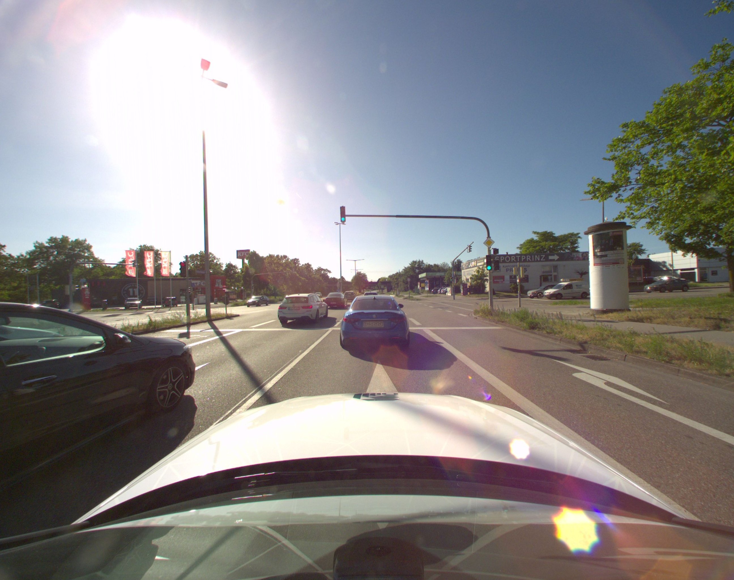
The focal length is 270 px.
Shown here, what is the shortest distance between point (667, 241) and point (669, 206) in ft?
33.1

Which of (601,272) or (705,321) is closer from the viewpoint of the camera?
(705,321)

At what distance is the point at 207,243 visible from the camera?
16261mm

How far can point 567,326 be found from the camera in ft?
29.9

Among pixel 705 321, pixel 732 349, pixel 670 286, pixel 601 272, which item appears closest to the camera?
pixel 732 349

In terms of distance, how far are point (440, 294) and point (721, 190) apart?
47.8 meters

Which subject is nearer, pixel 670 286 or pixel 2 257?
pixel 670 286

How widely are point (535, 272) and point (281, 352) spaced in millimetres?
48153

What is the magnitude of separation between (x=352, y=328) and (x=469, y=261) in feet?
173

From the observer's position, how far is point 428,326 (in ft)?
37.9

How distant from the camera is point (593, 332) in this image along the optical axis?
7869 mm

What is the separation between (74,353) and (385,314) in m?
5.06

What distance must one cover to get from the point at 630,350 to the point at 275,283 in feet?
241

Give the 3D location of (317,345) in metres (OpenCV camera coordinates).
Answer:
(-1.55, 1.60, 7.74)

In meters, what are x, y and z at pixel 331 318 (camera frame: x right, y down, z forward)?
(-2.25, 1.67, 15.31)

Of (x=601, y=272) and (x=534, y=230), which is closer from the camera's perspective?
(x=601, y=272)

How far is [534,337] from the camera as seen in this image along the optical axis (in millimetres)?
8722

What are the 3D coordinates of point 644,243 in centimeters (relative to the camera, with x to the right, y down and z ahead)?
(4335, -708, 4368)

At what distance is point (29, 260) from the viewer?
61.1 m

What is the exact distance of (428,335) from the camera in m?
9.11

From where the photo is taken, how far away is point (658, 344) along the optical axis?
5698 mm

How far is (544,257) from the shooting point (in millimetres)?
44807

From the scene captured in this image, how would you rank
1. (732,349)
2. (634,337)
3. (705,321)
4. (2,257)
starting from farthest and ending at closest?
(2,257) > (705,321) > (634,337) > (732,349)
